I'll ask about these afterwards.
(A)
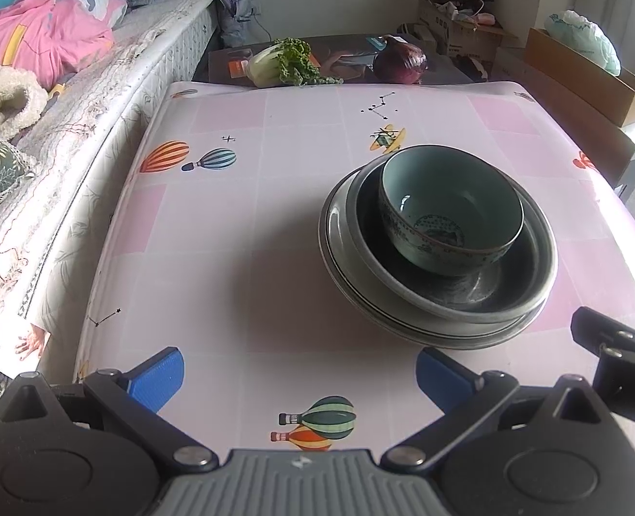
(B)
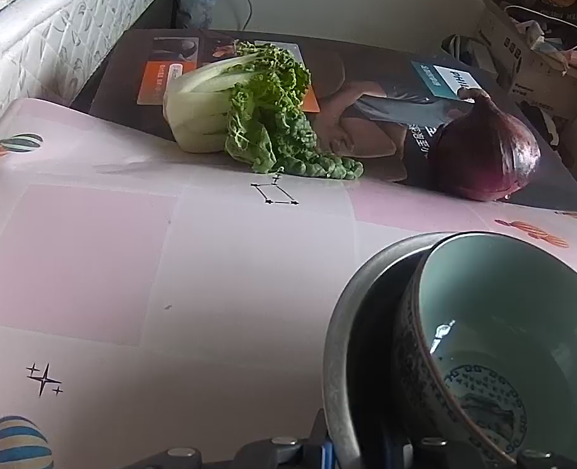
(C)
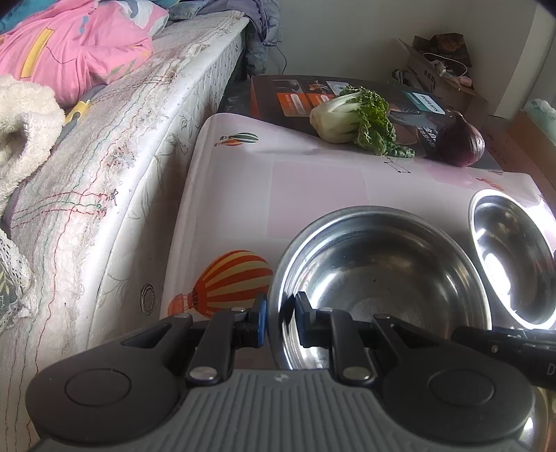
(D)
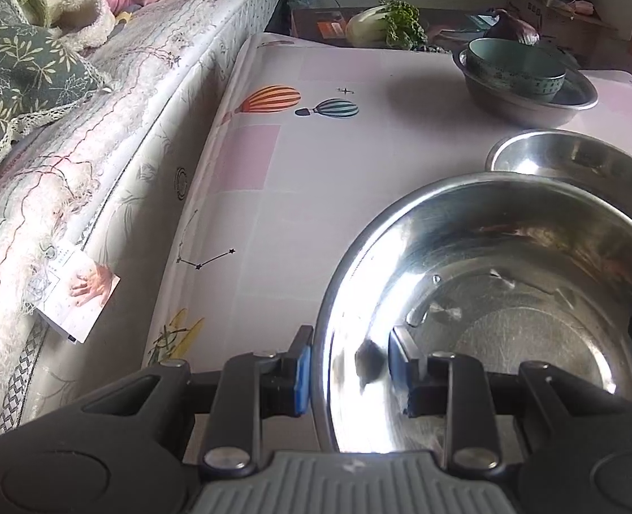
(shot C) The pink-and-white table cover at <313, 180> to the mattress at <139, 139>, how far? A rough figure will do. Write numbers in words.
Twenty centimetres.

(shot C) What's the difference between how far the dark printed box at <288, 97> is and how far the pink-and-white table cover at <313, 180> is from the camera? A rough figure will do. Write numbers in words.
Twenty centimetres.

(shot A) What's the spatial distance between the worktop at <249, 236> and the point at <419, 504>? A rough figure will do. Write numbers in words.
Twenty-nine centimetres.

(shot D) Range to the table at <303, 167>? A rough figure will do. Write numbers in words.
Thirty-four centimetres.

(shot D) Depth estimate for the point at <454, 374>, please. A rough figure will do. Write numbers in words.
Nine centimetres.

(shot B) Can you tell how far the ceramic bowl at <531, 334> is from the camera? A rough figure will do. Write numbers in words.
Eighteen centimetres.

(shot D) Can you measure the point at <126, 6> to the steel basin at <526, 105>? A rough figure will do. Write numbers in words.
Sixty-six centimetres.

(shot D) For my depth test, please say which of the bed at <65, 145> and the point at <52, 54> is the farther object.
The point at <52, 54>.

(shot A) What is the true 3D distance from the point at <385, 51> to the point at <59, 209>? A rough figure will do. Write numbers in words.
Fifty-nine centimetres.

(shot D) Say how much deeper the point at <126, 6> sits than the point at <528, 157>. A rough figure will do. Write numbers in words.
Twenty-eight centimetres.

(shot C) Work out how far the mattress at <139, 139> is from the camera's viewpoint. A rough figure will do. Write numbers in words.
Twenty-five centimetres.

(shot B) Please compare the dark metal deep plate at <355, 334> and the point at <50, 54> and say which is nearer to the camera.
The dark metal deep plate at <355, 334>.

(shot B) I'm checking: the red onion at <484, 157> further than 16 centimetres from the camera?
Yes.

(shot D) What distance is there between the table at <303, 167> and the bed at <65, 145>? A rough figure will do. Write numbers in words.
Nineteen centimetres.

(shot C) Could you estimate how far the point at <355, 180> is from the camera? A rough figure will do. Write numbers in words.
Twenty-six centimetres.

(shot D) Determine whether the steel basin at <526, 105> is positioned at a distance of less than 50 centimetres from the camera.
Yes.

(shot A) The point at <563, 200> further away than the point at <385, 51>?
No.

